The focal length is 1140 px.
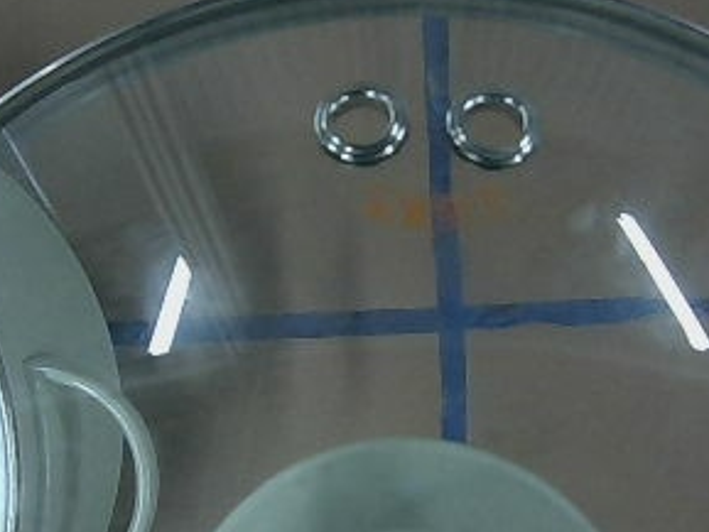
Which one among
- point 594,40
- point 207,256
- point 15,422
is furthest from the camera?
point 207,256

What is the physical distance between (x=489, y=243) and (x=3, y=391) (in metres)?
0.198

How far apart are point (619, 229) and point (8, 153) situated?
0.884ft

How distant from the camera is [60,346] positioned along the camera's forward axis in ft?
1.210

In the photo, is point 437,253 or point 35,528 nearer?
point 35,528

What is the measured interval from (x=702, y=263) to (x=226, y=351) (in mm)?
185

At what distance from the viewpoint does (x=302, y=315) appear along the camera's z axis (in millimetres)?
448

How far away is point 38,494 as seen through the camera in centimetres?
33.2

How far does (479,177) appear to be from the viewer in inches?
17.17

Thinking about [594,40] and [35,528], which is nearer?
[594,40]

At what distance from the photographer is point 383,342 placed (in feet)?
1.476

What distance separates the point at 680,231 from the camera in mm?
428

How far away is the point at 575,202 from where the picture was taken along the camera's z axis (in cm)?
43.2

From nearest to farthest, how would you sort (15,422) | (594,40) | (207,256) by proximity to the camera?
(594,40), (15,422), (207,256)

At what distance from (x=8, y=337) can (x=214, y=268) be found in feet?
0.389

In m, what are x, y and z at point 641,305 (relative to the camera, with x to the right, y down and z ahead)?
(0.109, 0.015, 0.438)

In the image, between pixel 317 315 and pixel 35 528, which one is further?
pixel 317 315

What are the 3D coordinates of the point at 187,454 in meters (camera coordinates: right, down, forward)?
(-0.066, 0.074, 0.446)

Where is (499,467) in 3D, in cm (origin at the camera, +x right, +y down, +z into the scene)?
(2.2, 3.0, 17.3)

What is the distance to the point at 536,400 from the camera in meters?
0.446

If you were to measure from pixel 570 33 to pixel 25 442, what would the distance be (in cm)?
19.6

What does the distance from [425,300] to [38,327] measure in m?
0.157

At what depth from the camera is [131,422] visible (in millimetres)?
331
